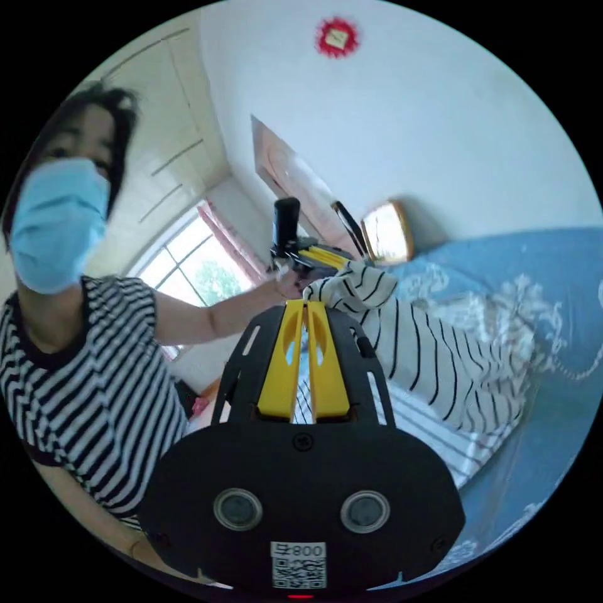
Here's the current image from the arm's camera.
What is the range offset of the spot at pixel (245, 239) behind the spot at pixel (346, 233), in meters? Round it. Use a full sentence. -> The depth gap between the spot at pixel (346, 233) and the farther spot at pixel (245, 239) is 1.5 m.
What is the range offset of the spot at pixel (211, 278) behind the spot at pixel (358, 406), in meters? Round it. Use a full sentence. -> The depth gap between the spot at pixel (358, 406) and the farther spot at pixel (211, 278) is 3.4 m.
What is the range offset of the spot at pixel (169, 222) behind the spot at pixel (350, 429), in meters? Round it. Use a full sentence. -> The depth gap between the spot at pixel (350, 429) and the farther spot at pixel (169, 222) is 2.8 m.
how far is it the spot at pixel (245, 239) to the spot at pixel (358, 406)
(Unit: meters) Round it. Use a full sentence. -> The estimated distance from the spot at pixel (358, 406) to the spot at pixel (245, 239) is 3.6 m.
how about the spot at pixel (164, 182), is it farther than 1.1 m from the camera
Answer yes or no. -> Yes.
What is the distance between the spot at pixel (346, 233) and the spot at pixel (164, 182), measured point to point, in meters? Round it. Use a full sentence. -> The actual distance between the spot at pixel (346, 233) and the spot at pixel (164, 182) is close to 3.2 m.
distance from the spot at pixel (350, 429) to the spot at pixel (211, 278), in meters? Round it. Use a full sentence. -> The straight-line distance between the spot at pixel (350, 429) and the spot at pixel (211, 278) is 3.9 m.
